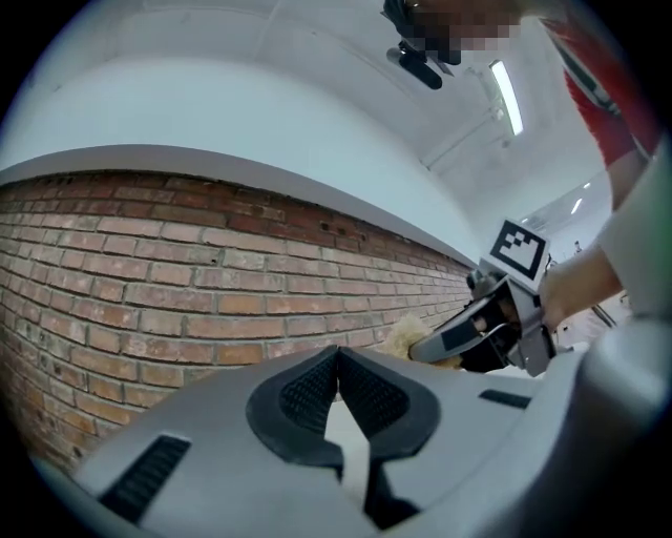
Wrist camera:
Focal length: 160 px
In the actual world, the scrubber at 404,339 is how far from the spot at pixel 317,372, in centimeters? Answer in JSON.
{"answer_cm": 12.8}
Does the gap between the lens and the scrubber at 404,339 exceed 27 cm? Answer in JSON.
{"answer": false}
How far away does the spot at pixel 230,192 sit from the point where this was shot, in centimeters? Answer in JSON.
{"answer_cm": 43.3}
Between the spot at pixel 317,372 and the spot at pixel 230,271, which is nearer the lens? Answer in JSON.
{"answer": "spot at pixel 317,372"}
